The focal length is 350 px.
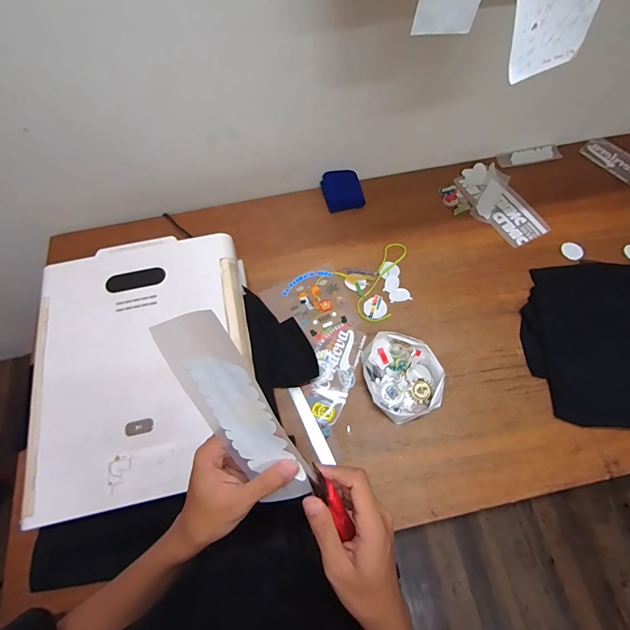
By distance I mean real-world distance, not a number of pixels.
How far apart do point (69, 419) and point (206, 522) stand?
0.48 metres

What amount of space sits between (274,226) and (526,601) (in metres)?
1.59

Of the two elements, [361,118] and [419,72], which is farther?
[361,118]

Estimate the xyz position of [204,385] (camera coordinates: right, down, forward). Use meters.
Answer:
(-0.091, 0.058, 0.287)

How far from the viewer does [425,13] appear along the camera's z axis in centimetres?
42.1

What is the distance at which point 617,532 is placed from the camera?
134.1 cm

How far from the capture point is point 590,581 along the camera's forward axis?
1.31 meters

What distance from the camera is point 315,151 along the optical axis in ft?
3.30

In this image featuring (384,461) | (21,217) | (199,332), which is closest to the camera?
(199,332)

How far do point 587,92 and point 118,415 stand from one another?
1.45m

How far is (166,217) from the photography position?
1.01 m

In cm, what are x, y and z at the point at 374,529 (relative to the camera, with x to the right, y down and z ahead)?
(4.9, 17.9, 29.1)

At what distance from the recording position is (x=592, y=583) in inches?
51.35

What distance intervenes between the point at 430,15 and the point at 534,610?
177.5 cm

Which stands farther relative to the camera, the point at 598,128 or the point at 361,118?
the point at 598,128

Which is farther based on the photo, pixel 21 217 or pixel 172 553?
pixel 21 217

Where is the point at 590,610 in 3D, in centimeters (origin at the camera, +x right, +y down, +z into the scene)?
(99.5, 106.6, 126.0)

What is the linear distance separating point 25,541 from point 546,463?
3.395 feet

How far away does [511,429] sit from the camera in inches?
29.87

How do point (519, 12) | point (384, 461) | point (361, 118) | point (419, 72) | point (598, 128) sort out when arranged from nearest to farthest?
point (519, 12) < point (384, 461) < point (419, 72) < point (361, 118) < point (598, 128)

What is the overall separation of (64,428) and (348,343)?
23.42 inches

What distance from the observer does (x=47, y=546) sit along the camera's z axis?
649 mm

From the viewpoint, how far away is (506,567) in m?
1.32
